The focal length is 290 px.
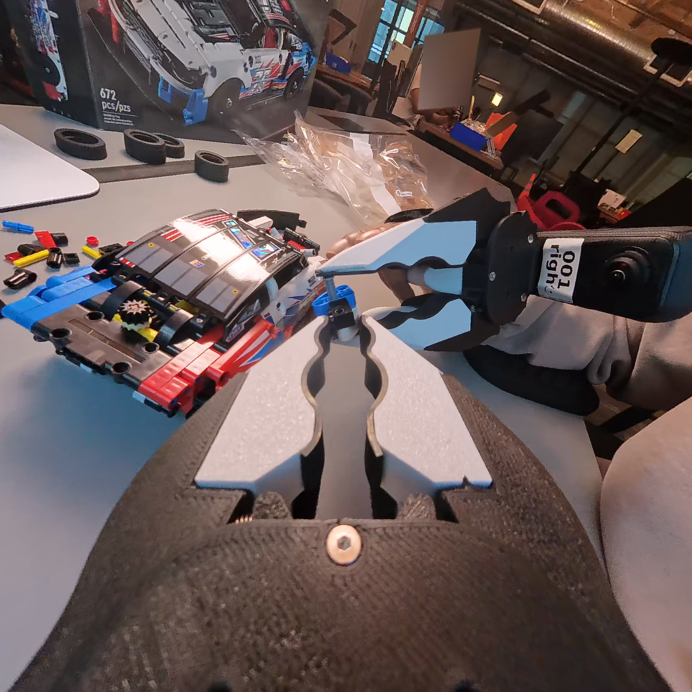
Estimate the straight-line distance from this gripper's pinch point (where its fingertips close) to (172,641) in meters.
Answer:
0.128

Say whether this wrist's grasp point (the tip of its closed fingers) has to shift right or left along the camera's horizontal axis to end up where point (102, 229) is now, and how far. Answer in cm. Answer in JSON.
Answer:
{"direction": "left", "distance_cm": 21.6}

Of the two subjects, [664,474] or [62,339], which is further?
[664,474]

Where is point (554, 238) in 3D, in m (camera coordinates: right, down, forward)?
(0.140, -0.072, 0.195)

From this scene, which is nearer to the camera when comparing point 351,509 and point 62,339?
point 62,339

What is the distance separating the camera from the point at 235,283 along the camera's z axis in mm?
174

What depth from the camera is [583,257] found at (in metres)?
0.174

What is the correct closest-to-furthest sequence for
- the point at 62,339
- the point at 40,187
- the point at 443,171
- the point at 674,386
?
the point at 62,339 → the point at 40,187 → the point at 674,386 → the point at 443,171

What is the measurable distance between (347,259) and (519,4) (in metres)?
7.089

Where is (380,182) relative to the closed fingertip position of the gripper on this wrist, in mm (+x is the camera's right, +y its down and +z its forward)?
(64, -289, 385)

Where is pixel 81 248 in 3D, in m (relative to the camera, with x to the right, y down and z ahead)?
(-0.209, -0.077, 0.230)

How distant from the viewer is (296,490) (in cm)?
7.2

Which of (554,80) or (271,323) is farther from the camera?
(554,80)

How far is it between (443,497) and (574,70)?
7042 mm

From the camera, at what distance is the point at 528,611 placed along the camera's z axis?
0.043 metres

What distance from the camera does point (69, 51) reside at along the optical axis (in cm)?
32.6

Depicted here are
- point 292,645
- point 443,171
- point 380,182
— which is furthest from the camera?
point 443,171

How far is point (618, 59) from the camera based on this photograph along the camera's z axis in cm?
422.3

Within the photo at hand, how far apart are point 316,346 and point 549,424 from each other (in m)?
0.311

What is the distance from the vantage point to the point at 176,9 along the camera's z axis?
14.10 inches

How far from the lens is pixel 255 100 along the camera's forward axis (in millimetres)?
504

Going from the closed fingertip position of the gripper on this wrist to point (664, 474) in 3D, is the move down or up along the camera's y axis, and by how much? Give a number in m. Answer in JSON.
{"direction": "down", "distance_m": 0.112}

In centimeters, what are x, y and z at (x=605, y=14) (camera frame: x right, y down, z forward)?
(370.5, -472.9, 414.8)

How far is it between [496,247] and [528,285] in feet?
0.161

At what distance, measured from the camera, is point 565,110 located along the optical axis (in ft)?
15.541

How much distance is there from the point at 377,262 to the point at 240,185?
369 millimetres

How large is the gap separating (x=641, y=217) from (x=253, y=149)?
1.356m
